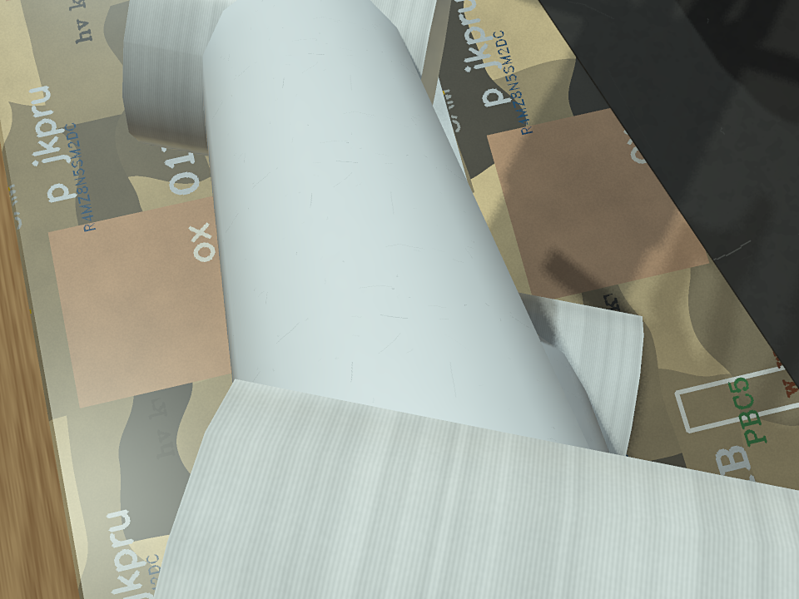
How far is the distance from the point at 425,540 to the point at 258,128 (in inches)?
6.21

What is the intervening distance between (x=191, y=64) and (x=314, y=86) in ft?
0.270

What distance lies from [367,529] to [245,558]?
0.048 feet

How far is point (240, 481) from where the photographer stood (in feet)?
0.579

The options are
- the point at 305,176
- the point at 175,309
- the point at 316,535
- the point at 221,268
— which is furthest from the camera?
the point at 175,309

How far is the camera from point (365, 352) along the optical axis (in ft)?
0.740

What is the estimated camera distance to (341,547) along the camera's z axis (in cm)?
17.1

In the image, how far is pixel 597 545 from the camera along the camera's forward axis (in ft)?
0.573

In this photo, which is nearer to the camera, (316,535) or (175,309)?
(316,535)

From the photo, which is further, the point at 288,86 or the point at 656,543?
the point at 288,86

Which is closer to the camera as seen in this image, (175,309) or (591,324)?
(591,324)

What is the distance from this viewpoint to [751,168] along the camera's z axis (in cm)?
65.9

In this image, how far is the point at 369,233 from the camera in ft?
0.846

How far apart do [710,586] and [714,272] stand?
48.6 cm

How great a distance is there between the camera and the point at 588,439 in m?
0.285

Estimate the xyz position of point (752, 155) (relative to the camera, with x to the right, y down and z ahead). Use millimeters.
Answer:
(155, -63, 661)

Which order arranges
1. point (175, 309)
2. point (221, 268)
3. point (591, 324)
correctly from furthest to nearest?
point (175, 309) → point (591, 324) → point (221, 268)

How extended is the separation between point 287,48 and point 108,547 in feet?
1.062

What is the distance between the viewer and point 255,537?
171 mm

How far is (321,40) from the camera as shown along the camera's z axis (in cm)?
34.2

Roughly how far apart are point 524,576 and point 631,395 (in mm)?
272

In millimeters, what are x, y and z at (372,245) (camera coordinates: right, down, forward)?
(-5, -9, 254)

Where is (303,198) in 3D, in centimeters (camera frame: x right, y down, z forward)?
(-1.8, -1.8, 27.6)
